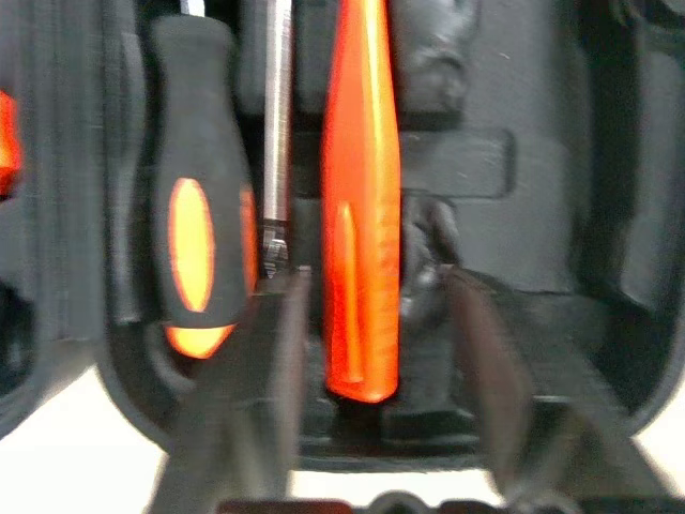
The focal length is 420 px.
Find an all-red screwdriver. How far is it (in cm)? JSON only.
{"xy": [363, 193], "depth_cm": 10.0}
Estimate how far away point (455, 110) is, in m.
0.105
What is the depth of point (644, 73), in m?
0.096
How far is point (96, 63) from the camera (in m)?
0.099
